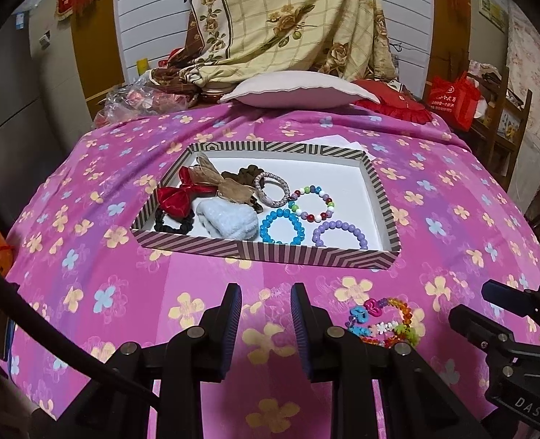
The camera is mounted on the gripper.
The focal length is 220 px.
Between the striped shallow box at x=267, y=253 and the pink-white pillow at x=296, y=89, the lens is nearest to the striped shallow box.
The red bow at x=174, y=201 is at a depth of 29.5 centimeters.
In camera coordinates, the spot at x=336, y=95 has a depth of 52.3 centimeters.
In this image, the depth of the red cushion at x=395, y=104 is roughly 60.6 centimeters.
